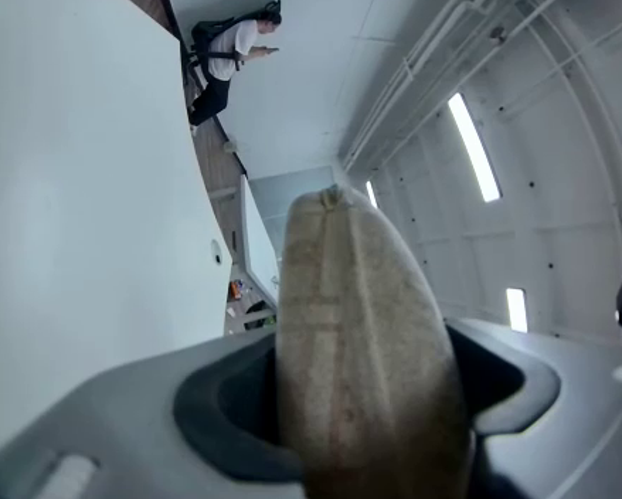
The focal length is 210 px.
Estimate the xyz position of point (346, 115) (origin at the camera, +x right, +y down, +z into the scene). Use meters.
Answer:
(0.562, -2.468, 3.428)

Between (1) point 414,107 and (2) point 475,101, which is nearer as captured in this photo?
(2) point 475,101

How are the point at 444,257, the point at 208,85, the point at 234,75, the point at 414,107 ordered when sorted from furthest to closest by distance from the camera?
1. the point at 444,257
2. the point at 414,107
3. the point at 234,75
4. the point at 208,85

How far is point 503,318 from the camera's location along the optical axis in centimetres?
241.8

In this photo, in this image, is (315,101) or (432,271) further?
(432,271)

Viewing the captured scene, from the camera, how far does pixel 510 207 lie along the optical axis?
186.3 centimetres

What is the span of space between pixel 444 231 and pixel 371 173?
219.8 cm

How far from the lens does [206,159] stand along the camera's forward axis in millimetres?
2534

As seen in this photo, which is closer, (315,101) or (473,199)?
(473,199)

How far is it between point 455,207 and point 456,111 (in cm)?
186.1

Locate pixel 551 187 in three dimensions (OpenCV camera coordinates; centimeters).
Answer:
(245.9, -57.0, 125.8)

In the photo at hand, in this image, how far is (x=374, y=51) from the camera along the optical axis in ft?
6.52

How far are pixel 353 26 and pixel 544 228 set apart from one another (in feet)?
10.61

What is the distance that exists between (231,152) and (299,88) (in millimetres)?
1653

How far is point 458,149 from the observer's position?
97.08 inches

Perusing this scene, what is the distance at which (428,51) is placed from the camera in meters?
1.46

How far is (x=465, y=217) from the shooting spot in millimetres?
2753

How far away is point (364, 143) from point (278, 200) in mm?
2401

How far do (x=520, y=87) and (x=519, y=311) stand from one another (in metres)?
2.42

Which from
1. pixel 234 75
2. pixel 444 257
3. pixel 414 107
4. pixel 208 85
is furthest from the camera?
pixel 444 257

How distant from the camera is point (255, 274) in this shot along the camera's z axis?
2.967 feet

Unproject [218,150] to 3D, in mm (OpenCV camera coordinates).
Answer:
(-1483, -1463, 3097)

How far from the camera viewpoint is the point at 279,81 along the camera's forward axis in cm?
239.5
